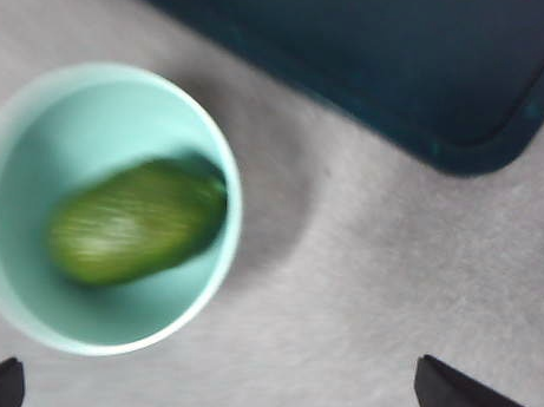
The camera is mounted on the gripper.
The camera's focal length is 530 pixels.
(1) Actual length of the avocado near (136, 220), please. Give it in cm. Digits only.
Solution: 8.3
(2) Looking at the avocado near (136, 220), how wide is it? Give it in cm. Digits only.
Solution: 4.7
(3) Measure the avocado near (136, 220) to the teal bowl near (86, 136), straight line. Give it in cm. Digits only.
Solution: 5.9
